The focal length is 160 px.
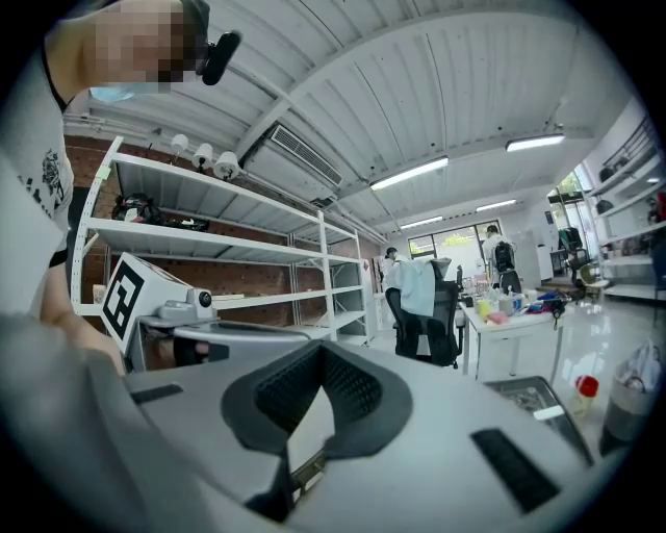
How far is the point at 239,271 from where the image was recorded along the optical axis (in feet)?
5.27

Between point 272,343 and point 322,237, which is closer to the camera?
point 272,343

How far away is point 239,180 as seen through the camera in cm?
176.2

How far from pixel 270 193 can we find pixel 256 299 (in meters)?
1.73

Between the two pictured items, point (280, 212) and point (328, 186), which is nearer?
point (280, 212)

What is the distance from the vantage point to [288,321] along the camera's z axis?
6.692 ft

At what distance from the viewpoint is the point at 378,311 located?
3.21 meters

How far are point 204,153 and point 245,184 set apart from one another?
38.66 inches

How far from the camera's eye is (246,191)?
109.7cm

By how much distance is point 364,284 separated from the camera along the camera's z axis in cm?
263.1

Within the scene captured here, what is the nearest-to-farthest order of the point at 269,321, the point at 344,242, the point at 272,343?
the point at 272,343
the point at 269,321
the point at 344,242

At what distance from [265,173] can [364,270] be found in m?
2.17

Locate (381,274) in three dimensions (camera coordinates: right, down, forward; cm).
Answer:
(173.0, 23.9, 458.8)

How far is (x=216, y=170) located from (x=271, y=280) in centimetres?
134.2

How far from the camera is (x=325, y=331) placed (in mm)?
1624

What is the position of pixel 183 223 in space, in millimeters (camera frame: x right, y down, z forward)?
(-875, -269, 769)

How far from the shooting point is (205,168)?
0.96 m
